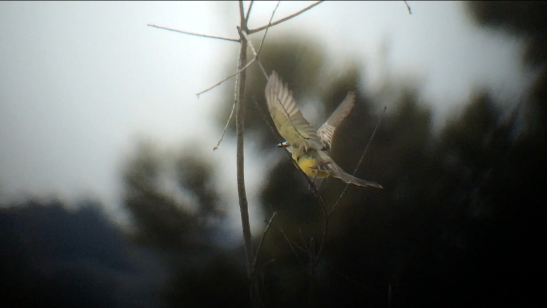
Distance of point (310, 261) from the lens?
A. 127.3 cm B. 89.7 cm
B. 89.7 cm

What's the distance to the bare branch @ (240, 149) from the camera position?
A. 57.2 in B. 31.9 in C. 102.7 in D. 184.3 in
B. 31.9 in

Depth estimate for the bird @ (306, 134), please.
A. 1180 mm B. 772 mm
B. 772 mm

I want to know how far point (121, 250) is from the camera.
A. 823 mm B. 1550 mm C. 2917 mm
A. 823 mm

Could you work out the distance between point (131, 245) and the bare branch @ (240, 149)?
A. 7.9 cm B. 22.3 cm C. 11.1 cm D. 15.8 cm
B. 22.3 cm

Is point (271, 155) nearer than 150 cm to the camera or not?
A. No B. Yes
B. Yes

